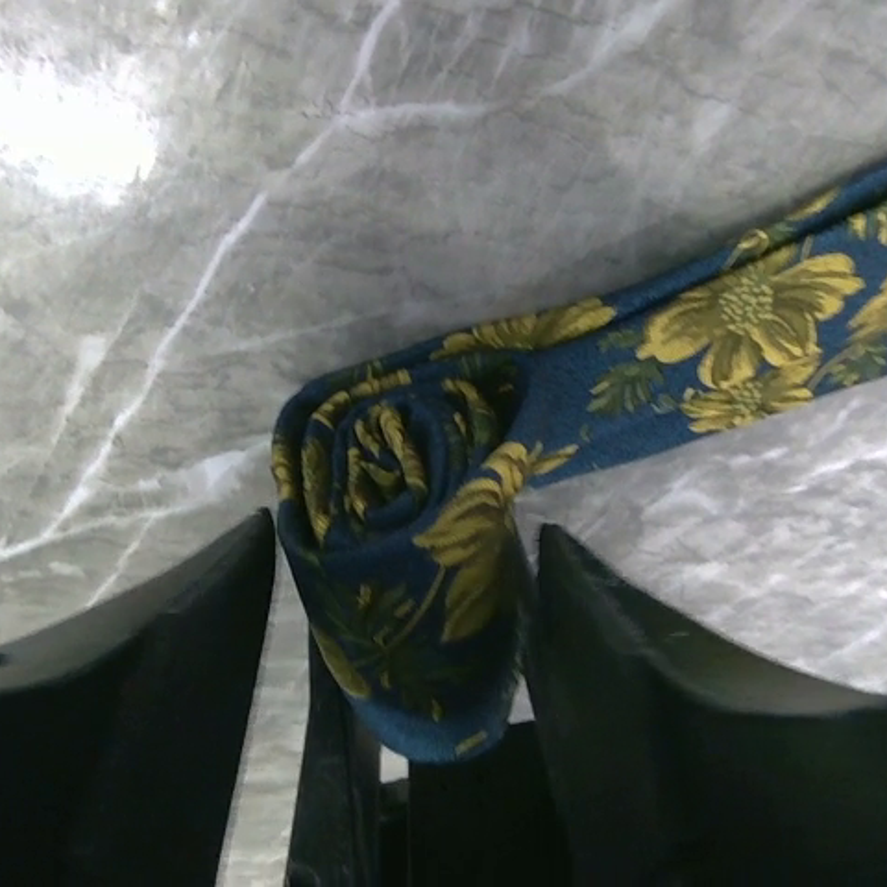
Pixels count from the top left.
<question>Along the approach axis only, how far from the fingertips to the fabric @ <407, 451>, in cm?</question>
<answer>Something like 0.7 cm.</answer>
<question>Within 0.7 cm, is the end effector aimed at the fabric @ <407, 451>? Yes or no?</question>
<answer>No.</answer>
